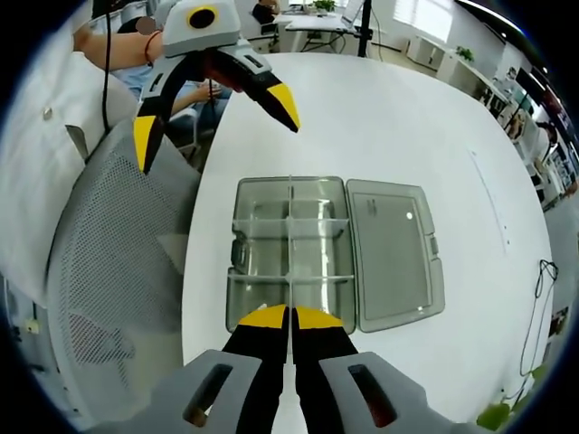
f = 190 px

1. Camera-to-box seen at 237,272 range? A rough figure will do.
17 cm
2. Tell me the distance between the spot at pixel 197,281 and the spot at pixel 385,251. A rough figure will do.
22 cm
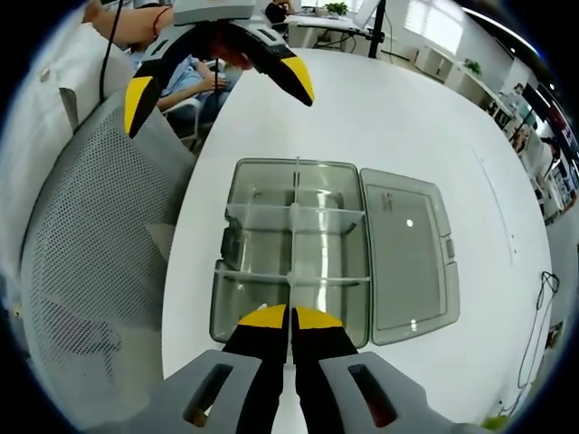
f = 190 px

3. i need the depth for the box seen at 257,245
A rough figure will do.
19 cm
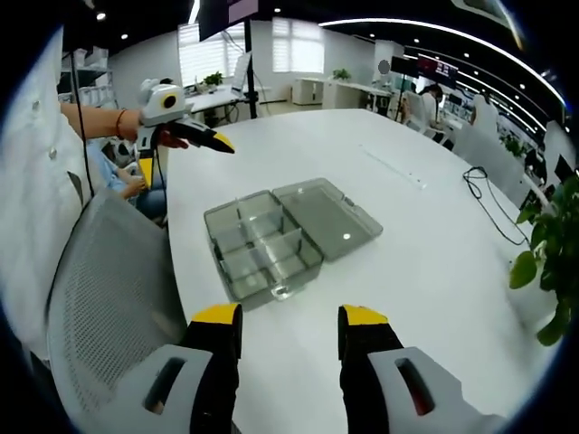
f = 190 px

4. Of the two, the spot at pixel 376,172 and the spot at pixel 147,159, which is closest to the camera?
the spot at pixel 147,159
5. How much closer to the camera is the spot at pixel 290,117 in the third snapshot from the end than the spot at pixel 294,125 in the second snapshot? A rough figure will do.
11 cm
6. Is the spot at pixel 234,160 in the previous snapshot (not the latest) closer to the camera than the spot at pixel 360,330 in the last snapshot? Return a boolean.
false
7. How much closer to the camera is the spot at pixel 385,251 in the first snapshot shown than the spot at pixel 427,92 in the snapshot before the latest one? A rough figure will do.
19 cm
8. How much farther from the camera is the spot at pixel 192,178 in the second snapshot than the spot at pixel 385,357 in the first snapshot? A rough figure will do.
6 cm
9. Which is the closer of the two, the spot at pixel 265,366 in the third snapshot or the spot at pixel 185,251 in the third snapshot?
the spot at pixel 265,366 in the third snapshot
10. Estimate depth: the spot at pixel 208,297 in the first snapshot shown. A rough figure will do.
20 cm
